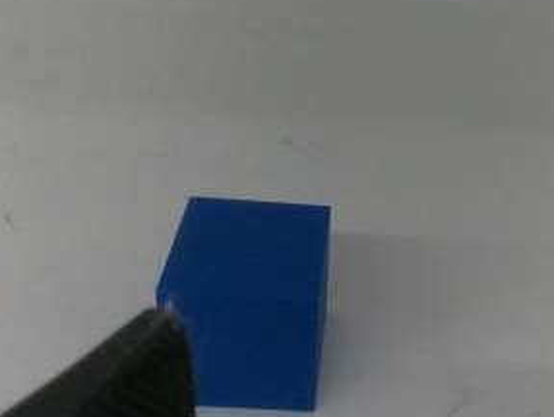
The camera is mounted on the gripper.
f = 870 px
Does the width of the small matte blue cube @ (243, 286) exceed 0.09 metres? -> No
